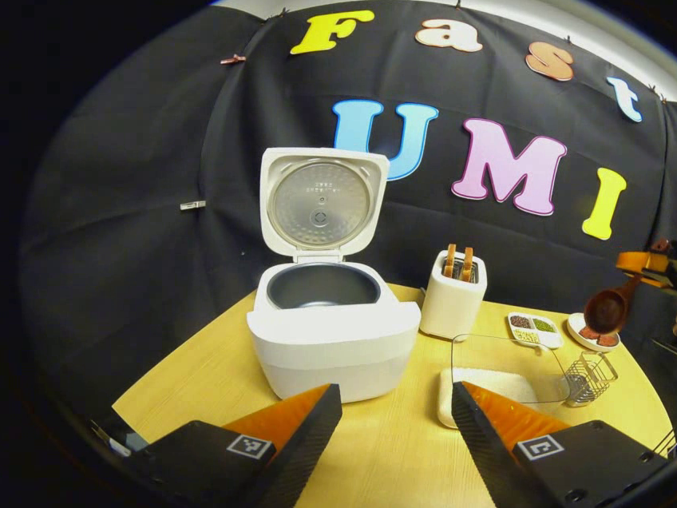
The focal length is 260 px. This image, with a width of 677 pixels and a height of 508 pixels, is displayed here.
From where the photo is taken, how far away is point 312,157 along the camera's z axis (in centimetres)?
44.0

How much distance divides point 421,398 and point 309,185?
1.591 feet

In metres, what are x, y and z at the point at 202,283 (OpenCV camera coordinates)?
(-0.565, 0.119, 0.935)

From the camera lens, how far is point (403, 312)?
31.1 cm

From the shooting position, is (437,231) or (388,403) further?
(437,231)

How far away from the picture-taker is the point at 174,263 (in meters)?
0.804

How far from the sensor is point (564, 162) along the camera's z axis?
1.680ft

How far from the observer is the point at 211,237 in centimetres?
90.8

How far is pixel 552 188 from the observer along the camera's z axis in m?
0.556

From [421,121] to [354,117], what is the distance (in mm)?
213

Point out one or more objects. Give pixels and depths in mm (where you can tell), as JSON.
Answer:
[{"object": "white toaster", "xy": [453, 296], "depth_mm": 471}, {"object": "dark inner pot", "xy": [322, 286], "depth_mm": 547}, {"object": "divided dish", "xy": [533, 327], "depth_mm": 508}, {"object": "small wire holder", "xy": [589, 377]}, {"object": "small plate", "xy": [574, 328], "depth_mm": 466}, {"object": "rice cooker", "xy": [333, 342], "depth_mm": 266}]

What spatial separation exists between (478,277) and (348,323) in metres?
0.359

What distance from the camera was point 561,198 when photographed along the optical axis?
21.80 inches

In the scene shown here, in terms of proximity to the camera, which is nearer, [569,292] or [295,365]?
[295,365]

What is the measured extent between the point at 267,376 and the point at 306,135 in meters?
0.794

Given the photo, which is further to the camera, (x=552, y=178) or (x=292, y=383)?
(x=552, y=178)

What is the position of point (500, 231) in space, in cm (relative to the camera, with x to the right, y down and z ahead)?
(49.5, -9.1, 67.1)

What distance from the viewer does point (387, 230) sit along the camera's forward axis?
0.793 m
